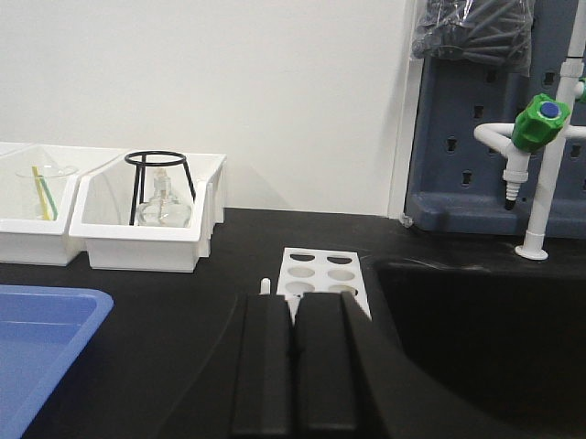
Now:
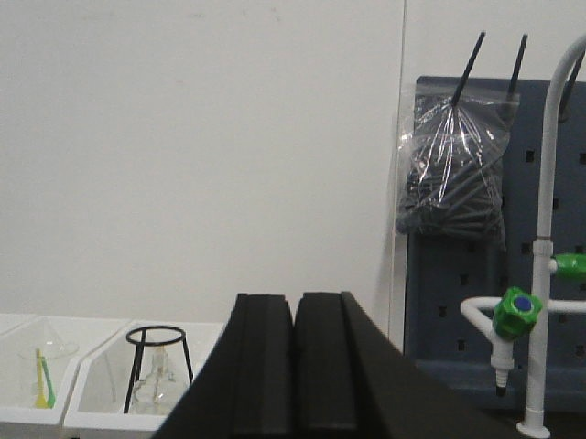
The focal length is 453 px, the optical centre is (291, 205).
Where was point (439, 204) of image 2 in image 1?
[462, 22]
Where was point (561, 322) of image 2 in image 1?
[573, 156]
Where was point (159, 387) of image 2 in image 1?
[164, 208]
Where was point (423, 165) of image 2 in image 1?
out of view
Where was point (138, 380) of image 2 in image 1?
[142, 201]
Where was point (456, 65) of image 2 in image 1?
out of view
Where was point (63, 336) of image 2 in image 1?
[62, 163]
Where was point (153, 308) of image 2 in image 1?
[152, 140]
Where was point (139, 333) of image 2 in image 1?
[139, 156]
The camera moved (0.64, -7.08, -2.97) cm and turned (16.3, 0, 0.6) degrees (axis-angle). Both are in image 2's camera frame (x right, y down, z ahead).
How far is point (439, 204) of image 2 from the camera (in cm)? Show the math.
Same point in image 1: (462, 22)
Lens distortion: small
Corrected for the turn = (462, 22) rotated by (-16.3, 0, -0.6) degrees = (449, 158)
Disparity in y = 158 - 204 = -46 px
Pixels from centre = 158 - 205 = -47 px
Depth = (focal length × move down - pixels from centre × move ahead) / disparity = (453 × (-7.08) - (-47) × (-2.97)) / (-46) = (-3207.24 - 139.59) / (-46) = -3346.83 / (-46) = 72.8 cm
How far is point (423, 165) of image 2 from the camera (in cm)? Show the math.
Same point in image 1: out of view, so can't triangulate
Depth by eye ≈ 75.1 cm
